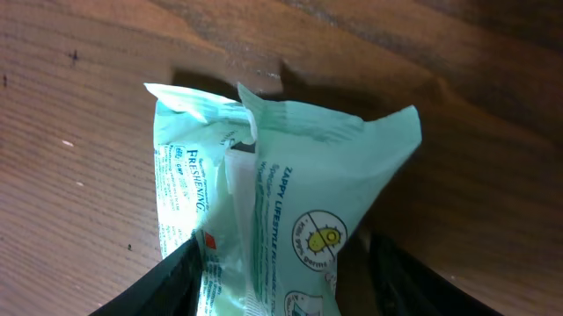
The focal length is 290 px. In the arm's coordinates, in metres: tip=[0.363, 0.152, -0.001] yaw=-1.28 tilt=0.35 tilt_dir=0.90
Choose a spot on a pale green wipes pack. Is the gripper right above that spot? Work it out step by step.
Pale green wipes pack: pixel (270, 200)
Where the gripper would land: (278, 261)
Offset right in the image ~ 0.001 m
Offset up in the image ~ 0.026 m
Image right, in the arm's axes = (cos(yaw), sin(yaw)) = (cos(-1.28), sin(-1.28)) = (0.287, -0.958)
Image up, in the arm's axes = (-sin(yaw), cos(yaw)) = (0.958, 0.287)
Move = offset right * image right + offset up * image up = 0.001 * (0.287, -0.958) + 0.026 * (0.958, 0.287) = (0.025, 0.007) m
Target = tip + move = (0.363, 0.152) + (0.025, 0.007) = (0.388, 0.159) m
Length of the move = sqrt(0.025**2 + 0.007**2) = 0.026 m
Lined up (within 0.02 m)? 0.026 >= 0.02, so no
